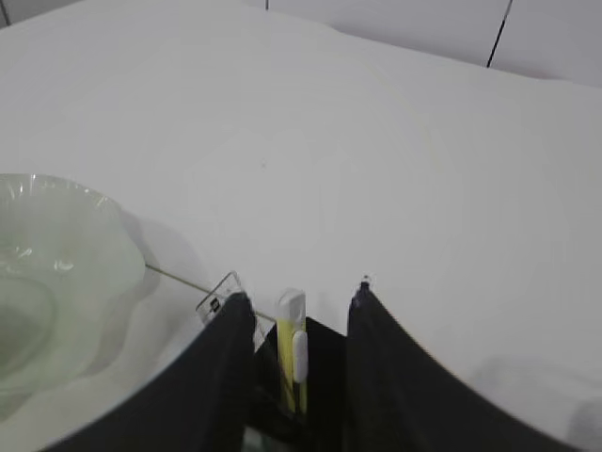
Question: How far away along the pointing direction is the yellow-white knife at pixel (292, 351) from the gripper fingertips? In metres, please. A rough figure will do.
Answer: 0.07 metres

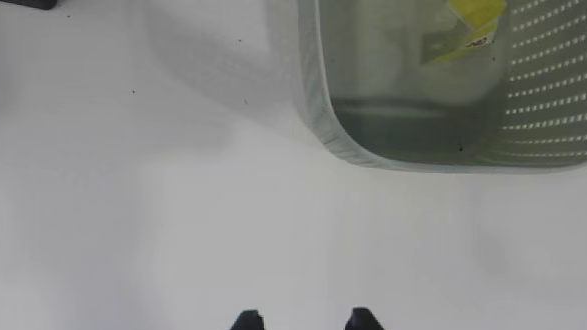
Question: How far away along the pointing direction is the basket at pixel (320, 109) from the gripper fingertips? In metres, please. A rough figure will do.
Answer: 0.13 metres

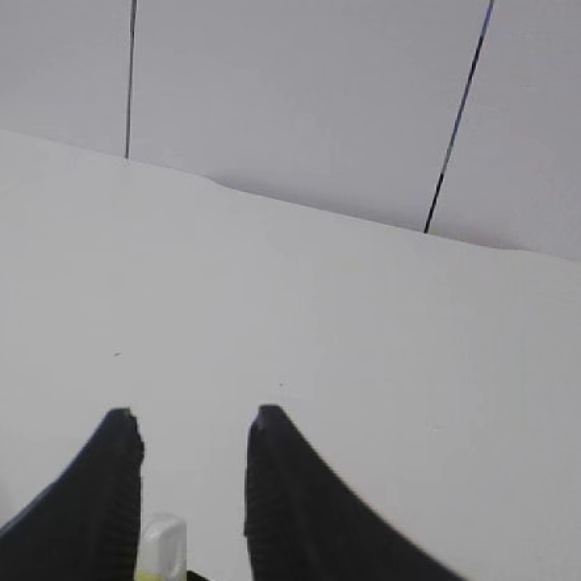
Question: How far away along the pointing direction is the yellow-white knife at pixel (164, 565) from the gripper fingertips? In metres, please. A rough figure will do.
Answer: 0.03 metres

